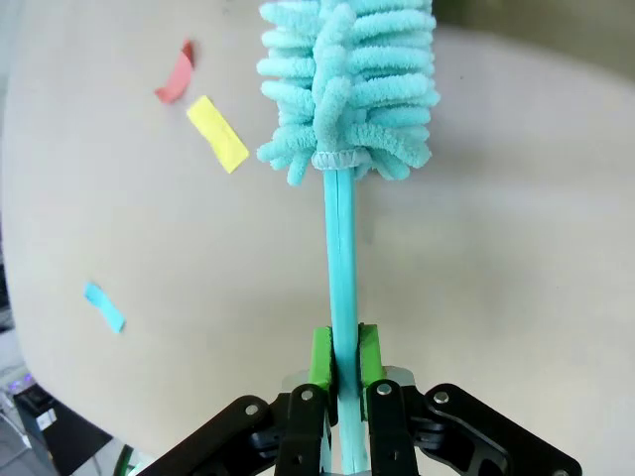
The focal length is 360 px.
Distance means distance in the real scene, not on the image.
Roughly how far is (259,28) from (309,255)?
14.7 cm

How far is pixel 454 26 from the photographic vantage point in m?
0.169

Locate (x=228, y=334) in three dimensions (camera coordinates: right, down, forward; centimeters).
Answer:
(-6.6, 6.4, 24.6)

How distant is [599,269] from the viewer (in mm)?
174

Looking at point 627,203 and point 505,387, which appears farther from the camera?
point 505,387

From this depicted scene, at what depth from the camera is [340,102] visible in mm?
118

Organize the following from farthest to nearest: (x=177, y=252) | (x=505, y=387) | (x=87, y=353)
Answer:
(x=87, y=353), (x=177, y=252), (x=505, y=387)

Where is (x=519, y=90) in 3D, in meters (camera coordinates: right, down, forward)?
(0.111, -0.086, 0.168)

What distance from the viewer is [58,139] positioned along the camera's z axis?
25.7 centimetres

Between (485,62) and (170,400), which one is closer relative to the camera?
(485,62)

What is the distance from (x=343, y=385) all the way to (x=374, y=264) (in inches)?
3.65

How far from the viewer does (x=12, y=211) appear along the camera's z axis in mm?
299

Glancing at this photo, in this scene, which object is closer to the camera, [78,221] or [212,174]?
[212,174]

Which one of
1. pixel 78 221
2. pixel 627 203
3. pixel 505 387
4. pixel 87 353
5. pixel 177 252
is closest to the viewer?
pixel 627 203

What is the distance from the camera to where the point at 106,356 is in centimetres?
29.2

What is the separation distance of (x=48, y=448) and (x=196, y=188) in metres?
1.858

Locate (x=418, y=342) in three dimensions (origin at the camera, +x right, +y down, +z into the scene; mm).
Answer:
(60, 61, 212)

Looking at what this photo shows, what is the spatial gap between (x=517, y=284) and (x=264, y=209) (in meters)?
0.159

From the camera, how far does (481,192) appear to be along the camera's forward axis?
186 millimetres

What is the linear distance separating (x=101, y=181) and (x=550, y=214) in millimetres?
318

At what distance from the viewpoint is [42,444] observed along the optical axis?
1144 mm

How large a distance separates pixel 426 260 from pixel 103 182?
0.808 ft

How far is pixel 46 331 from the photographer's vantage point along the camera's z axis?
320 millimetres
